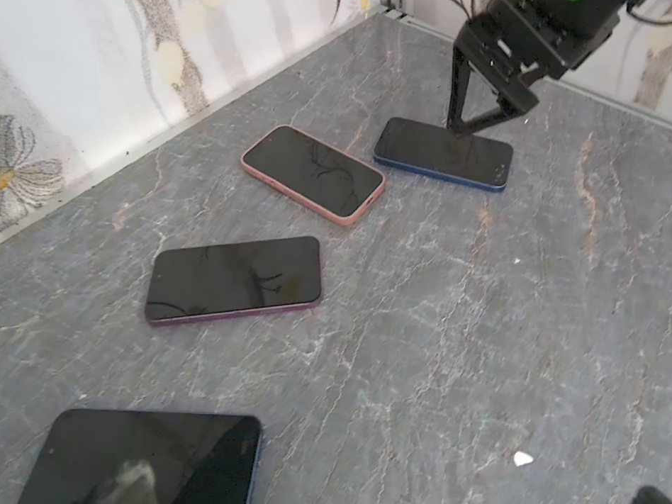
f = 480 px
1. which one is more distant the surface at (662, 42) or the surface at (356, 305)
Farther: the surface at (662, 42)
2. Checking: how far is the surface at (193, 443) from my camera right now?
Looks like 34.4 centimetres.
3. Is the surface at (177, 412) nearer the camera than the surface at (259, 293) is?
Yes.
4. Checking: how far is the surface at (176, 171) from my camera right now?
Its depth is about 53.3 centimetres.
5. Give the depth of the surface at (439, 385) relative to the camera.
Looks like 35.7 centimetres.
